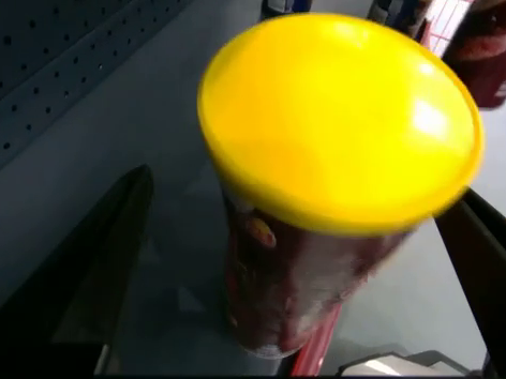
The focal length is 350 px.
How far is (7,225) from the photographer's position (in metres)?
0.294

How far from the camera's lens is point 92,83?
387 millimetres

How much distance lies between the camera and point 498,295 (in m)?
0.085

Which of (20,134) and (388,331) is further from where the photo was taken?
(388,331)

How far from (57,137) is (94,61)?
94mm

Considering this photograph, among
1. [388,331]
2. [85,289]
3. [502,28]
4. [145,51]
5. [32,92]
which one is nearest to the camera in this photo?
[85,289]

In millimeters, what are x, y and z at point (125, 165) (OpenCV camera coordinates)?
(-119, -22, 331)

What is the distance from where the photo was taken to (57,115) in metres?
0.358

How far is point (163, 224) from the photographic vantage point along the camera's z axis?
297 mm

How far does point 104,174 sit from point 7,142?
0.091m

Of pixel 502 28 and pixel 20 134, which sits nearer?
pixel 502 28

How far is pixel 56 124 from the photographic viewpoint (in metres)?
0.357

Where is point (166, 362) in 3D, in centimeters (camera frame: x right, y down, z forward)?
(-5.9, 11.8, 24.0)

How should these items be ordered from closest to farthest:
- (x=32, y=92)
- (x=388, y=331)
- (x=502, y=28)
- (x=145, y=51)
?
1. (x=502, y=28)
2. (x=32, y=92)
3. (x=145, y=51)
4. (x=388, y=331)

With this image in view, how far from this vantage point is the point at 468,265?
9.8 cm

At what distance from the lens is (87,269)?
8.1 cm

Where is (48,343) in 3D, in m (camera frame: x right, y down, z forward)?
(-0.038, 0.029, 0.066)

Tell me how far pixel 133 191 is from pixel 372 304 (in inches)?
49.94

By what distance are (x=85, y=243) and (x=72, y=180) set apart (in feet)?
0.861

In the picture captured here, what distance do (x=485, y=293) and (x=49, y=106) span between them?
38.1 centimetres

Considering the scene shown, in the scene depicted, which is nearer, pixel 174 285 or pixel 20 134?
pixel 174 285

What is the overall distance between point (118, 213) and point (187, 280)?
18.5 cm

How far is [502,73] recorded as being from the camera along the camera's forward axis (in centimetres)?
27.0
